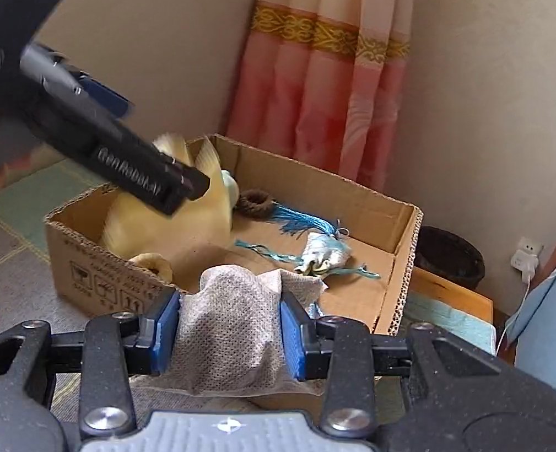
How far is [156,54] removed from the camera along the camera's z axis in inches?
22.84

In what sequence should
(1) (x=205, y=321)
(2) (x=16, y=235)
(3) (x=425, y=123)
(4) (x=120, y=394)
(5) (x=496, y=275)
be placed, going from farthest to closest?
(5) (x=496, y=275) > (3) (x=425, y=123) > (2) (x=16, y=235) > (1) (x=205, y=321) > (4) (x=120, y=394)

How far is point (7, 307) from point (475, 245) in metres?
1.23

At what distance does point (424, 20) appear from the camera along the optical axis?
975 mm

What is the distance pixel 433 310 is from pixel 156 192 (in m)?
0.31

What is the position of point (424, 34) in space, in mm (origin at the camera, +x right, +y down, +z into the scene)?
(417, -514, 993)

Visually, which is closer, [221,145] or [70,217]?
[70,217]

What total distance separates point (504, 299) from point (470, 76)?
27.96 inches

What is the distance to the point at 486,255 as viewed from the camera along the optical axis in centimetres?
117.3

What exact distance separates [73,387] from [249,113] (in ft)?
2.31

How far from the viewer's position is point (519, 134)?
994 mm

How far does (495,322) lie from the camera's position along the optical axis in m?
1.19

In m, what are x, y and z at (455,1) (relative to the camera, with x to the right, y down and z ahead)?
(0.500, -0.591, 0.918)

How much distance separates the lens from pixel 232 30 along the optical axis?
74.8 cm

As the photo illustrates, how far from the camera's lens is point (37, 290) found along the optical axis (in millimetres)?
300

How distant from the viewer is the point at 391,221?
16.86 inches

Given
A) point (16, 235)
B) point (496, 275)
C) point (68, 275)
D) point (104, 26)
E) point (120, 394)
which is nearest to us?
point (120, 394)

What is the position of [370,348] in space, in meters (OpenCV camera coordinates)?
(0.020, 0.026, 0.085)

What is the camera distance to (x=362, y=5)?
69.7 centimetres

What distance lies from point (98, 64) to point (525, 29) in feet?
3.42

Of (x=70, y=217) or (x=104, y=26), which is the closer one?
(x=70, y=217)

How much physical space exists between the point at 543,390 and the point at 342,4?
790 millimetres

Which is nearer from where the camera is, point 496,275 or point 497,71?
point 497,71
